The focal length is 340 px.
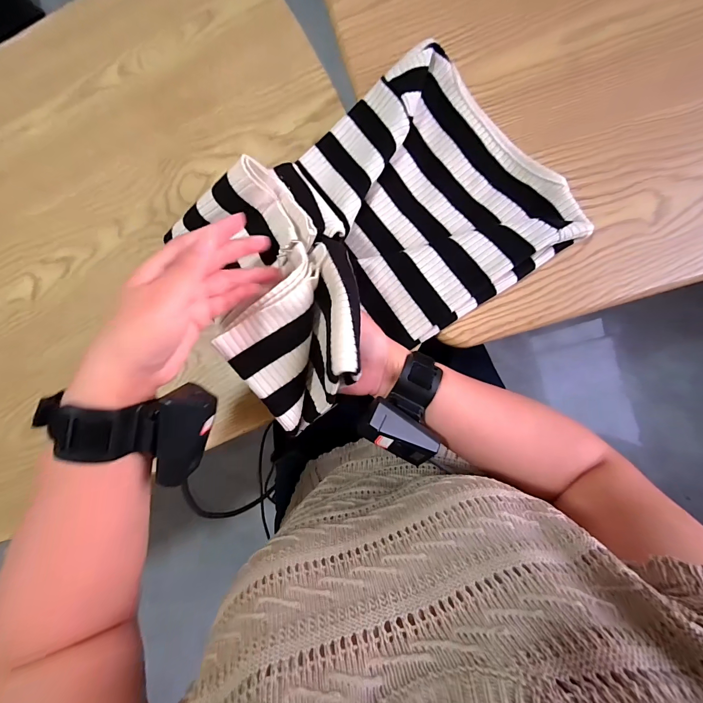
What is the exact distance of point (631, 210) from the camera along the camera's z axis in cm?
33.1

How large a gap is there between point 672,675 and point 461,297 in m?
0.260

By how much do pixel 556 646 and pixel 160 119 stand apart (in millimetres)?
585

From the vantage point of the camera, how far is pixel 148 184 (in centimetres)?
40.7

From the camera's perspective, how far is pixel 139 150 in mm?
414

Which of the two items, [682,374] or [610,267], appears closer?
[610,267]

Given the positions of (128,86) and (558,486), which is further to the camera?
(128,86)

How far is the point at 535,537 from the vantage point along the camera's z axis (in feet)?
0.687

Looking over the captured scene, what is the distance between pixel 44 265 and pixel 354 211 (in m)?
0.385

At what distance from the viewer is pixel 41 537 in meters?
0.216

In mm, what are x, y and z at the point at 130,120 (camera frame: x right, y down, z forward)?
(-271, -283, 419)

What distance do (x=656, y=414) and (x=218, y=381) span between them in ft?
4.400

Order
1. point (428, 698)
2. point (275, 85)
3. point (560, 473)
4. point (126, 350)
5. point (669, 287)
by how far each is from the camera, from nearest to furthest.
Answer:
point (428, 698) < point (126, 350) < point (560, 473) < point (669, 287) < point (275, 85)

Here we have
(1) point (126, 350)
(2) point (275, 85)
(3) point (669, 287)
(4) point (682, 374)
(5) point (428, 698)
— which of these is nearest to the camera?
(5) point (428, 698)

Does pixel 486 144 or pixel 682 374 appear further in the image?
pixel 682 374

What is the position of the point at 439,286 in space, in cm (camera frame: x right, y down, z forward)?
(8.4, -6.2, 32.6)

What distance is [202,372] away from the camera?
15.00 inches

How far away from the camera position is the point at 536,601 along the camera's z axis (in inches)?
6.83

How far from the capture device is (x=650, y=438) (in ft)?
3.709

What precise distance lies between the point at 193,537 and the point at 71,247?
1.049 metres

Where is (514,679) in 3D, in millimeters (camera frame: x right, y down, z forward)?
(71, 144, 150)

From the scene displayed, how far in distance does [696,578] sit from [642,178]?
1.121 ft

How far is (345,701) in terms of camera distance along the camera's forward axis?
0.523ft
